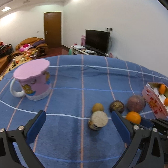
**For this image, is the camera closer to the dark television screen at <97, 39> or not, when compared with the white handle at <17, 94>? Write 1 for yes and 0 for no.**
0

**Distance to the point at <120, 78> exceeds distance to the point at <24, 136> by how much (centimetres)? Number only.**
22.5

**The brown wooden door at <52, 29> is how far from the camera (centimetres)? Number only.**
308.2

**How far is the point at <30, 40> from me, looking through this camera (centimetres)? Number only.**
248.8

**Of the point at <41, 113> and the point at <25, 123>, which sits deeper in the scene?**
point at <25, 123>

